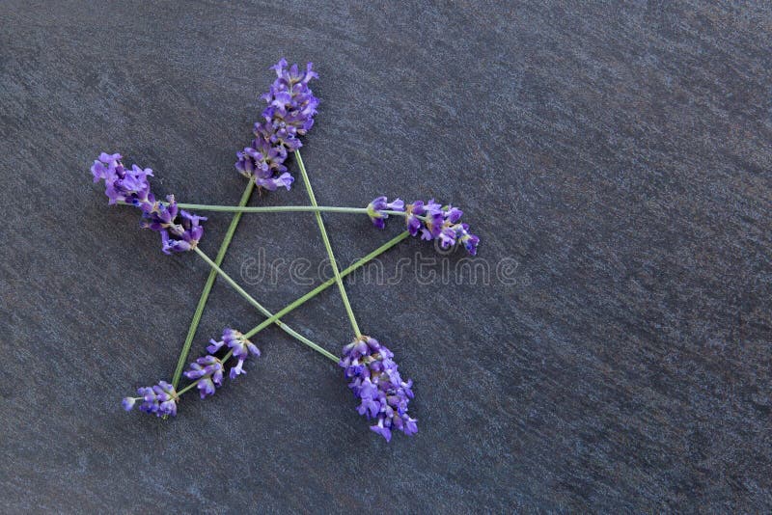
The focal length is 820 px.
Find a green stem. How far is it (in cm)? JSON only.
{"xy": [277, 207], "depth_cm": 29.7}
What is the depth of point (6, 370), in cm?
30.9
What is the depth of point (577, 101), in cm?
30.5
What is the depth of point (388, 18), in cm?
30.9
